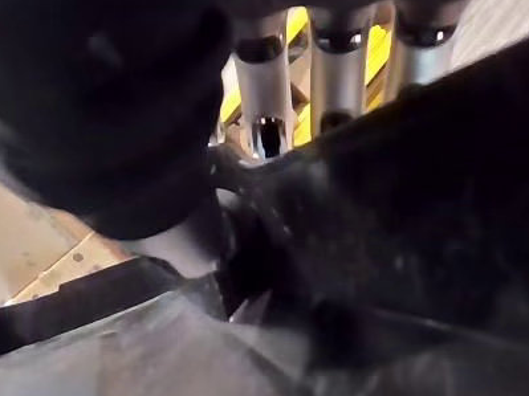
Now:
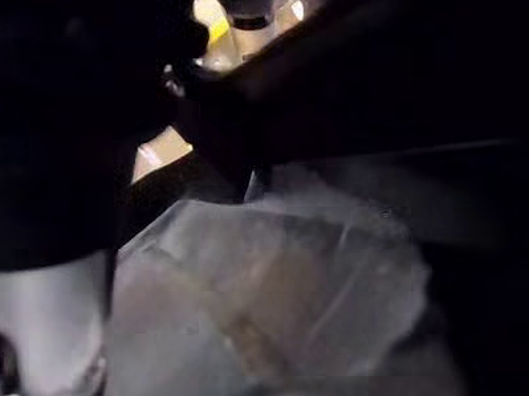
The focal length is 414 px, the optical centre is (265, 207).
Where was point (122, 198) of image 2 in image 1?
on the gripper
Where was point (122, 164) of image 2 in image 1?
on the gripper
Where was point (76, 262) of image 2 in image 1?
on the gripper
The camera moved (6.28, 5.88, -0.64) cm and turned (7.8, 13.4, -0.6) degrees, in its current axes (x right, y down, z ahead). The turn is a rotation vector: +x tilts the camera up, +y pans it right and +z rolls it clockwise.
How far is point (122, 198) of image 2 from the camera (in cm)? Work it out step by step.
Same point in image 1: it moves with the camera, so can't triangulate
Estimated depth ≈ 7.4 cm
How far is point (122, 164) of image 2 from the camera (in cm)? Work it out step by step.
Same point in image 1: it moves with the camera, so can't triangulate
Estimated depth ≈ 6.9 cm
